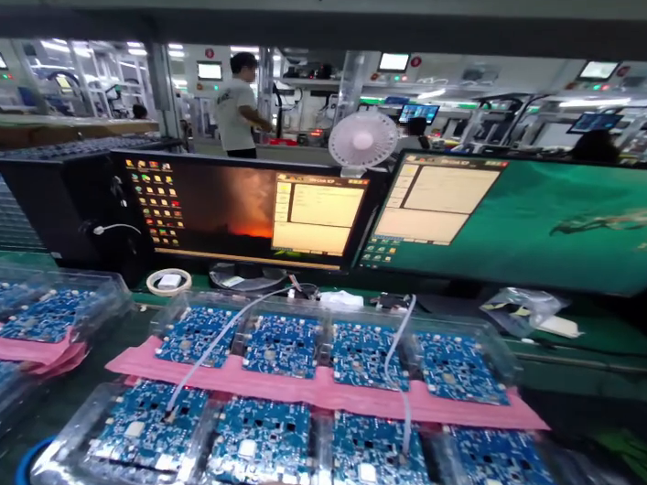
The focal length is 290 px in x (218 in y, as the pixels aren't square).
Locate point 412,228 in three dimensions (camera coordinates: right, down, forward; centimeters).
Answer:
(15.7, -3.0, 56.7)

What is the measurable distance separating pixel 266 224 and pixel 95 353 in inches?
16.25

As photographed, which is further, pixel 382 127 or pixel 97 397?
pixel 382 127

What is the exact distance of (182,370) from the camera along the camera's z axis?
35.6cm

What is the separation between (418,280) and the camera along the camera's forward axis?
2.624 ft

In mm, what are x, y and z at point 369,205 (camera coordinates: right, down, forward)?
(75, -83, 533)

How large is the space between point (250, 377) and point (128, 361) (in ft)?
0.58

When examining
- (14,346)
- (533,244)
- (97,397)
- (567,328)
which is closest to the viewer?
(97,397)

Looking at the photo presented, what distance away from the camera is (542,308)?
2.282ft

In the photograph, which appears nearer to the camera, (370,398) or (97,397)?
(97,397)

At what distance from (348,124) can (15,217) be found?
81.1 centimetres

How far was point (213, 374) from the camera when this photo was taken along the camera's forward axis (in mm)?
368

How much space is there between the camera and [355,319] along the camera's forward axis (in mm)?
529

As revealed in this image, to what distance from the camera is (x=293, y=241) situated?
58.4cm

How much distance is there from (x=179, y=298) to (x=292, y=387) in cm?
27.6

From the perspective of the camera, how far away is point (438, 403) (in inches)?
15.48

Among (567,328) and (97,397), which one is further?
(567,328)

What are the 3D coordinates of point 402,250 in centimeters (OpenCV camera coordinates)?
(15.0, 2.3, 60.3)

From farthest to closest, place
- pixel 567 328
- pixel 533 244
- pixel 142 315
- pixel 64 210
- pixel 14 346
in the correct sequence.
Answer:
pixel 567 328 → pixel 533 244 → pixel 142 315 → pixel 64 210 → pixel 14 346

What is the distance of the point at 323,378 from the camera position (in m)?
0.40

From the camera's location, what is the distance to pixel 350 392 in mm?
383

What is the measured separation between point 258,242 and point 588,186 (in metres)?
0.54

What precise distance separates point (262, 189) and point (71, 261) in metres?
0.44
